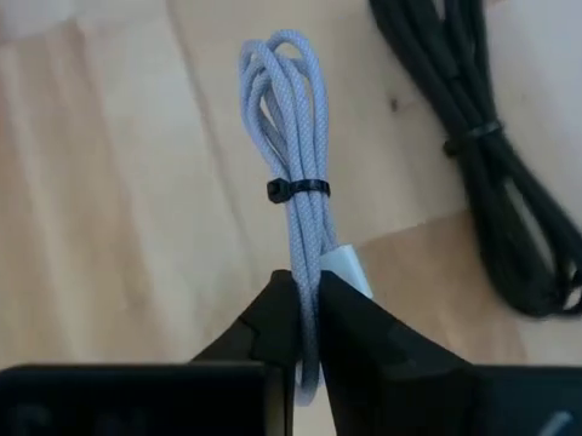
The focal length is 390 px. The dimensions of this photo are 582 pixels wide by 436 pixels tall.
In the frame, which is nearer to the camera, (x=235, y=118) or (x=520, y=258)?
(x=520, y=258)

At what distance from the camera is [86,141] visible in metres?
0.18

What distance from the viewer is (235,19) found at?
0.17 metres

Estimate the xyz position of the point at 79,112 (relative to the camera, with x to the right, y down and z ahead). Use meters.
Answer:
(-0.098, -0.049, 0.177)

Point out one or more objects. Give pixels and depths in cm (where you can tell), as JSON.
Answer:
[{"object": "black tie", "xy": [298, 191]}, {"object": "light grey braided cable", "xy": [289, 133]}, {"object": "white plug", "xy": [351, 269], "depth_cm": 10.7}]

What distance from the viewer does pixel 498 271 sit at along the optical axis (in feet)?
0.45

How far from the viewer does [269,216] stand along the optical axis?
0.16 m

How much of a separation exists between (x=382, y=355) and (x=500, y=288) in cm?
9.8

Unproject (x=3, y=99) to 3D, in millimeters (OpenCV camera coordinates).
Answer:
(-139, -57, 182)

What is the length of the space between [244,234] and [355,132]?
0.06 meters

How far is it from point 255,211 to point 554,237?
0.11 metres

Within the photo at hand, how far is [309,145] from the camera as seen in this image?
109 mm

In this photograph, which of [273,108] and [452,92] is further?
[452,92]

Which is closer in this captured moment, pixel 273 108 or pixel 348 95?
pixel 273 108

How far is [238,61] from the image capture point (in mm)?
171

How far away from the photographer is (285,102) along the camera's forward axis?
0.361 feet

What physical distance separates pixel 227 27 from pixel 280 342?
15.3 centimetres

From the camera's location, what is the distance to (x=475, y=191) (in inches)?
5.47
